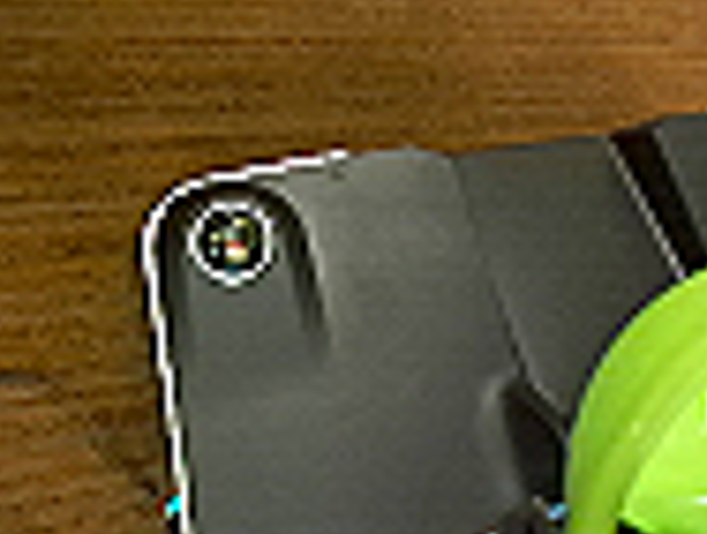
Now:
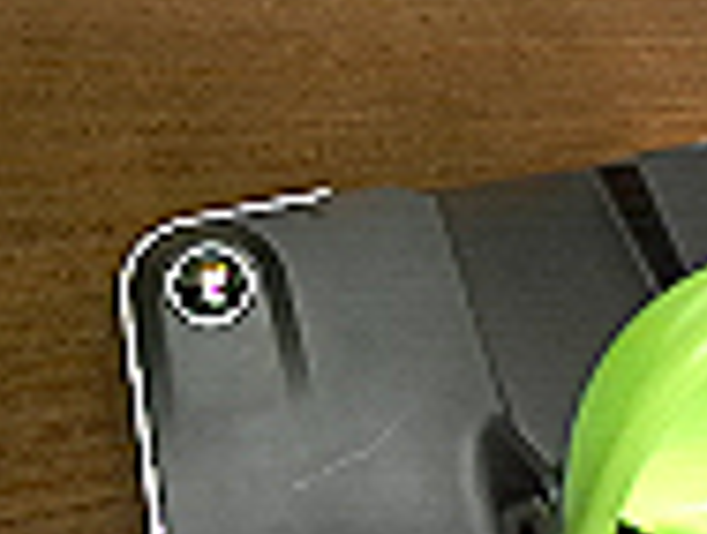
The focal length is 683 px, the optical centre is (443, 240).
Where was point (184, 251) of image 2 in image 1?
[206, 208]
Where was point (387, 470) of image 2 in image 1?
[406, 426]
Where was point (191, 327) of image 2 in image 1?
[214, 282]
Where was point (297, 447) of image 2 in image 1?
[318, 403]
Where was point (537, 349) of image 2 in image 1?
[552, 313]
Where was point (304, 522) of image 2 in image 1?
[326, 475]
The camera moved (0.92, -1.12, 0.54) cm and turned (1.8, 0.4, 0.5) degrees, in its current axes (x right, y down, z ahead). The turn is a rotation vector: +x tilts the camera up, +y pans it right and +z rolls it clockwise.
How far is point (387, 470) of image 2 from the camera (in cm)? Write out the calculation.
Same point in image 1: (406, 426)
Lens distortion: small
Corrected for the turn = (406, 426) rotated by (-1.8, -0.4, -0.5) degrees = (403, 450)
Shift in y = 450 - 470 = -20 px
Pixels from centre = 450 - 240 = 210 px
Depth = (focal length * move down - pixels from centre * move ahead) / shift = (683 * (-1.12) - 210 * 0.54) / (-20) = (-764.96 - 113.4) / (-20) = -878.36 / (-20) = 43.9 cm
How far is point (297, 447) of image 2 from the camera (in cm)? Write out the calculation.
Same point in image 1: (318, 403)
Lens distortion: small
Corrected for the turn = (318, 403) rotated by (-1.8, -0.4, -0.5) degrees = (314, 427)
Shift in y = 427 - 447 = -20 px
Pixels from centre = 427 - 240 = 187 px
Depth = (focal length * move down - pixels from centre * move ahead) / shift = (683 * (-1.12) - 187 * 0.54) / (-20) = (-764.96 - 100.98) / (-20) = -865.94 / (-20) = 43.3 cm
